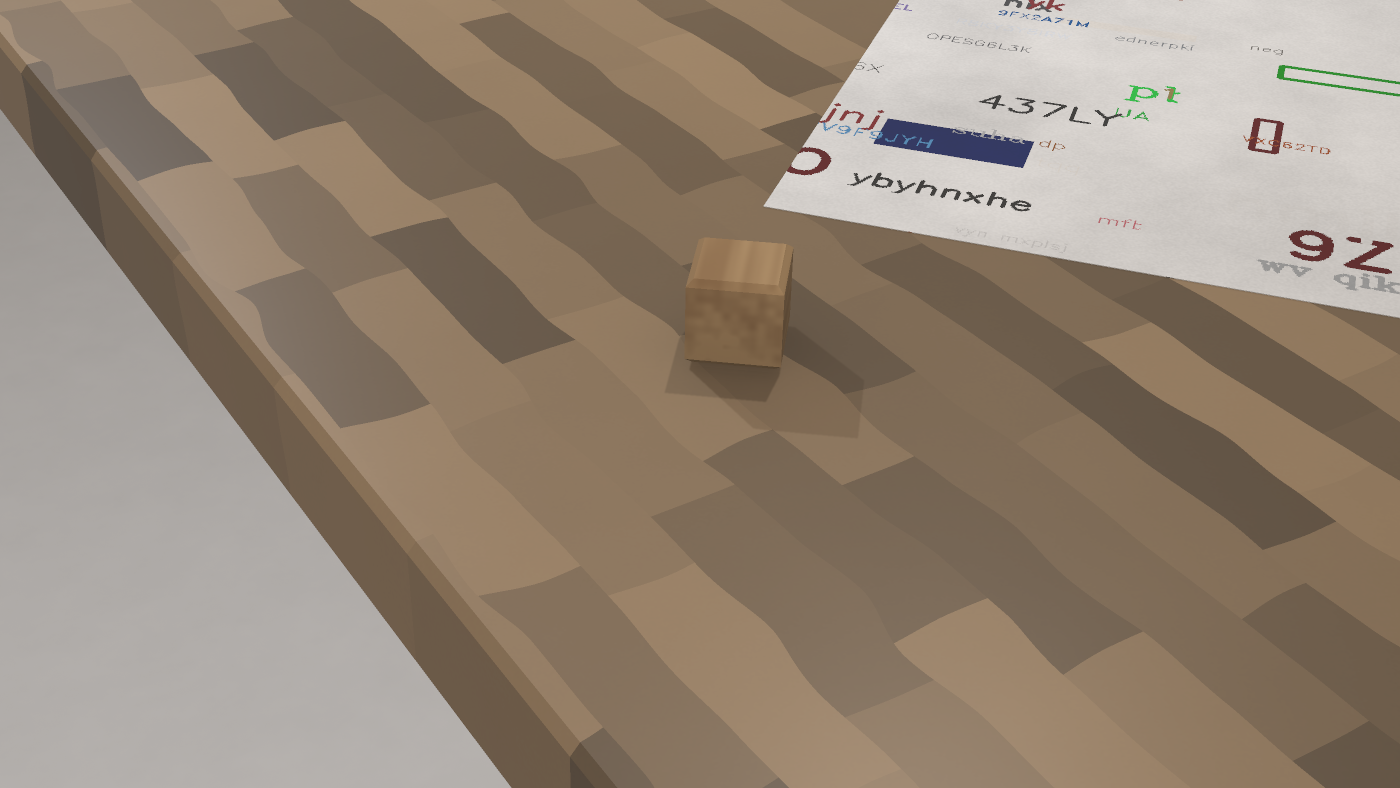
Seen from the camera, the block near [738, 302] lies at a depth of 37.3 cm.
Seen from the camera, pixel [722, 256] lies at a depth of 38.0 cm.
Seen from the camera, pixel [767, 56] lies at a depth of 51.4 cm.
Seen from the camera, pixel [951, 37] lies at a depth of 52.6 cm.
